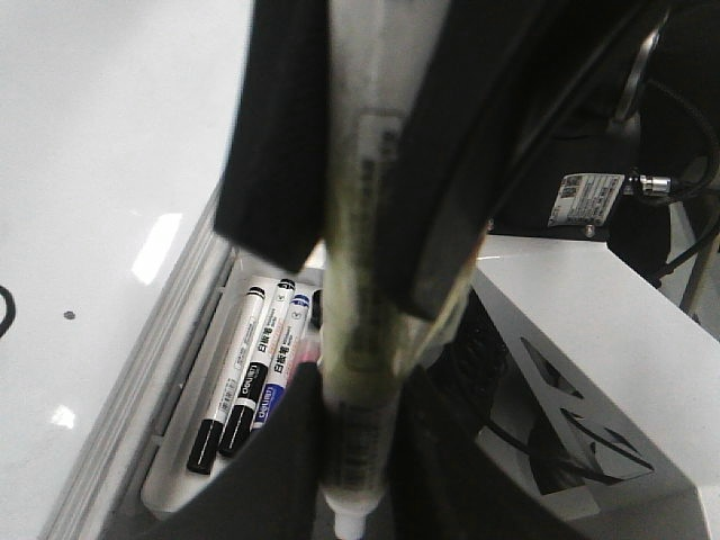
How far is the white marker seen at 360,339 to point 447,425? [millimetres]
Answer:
about 19 mm
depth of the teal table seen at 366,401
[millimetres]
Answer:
I can't find the teal table in this picture.
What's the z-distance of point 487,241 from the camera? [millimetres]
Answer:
about 398 mm
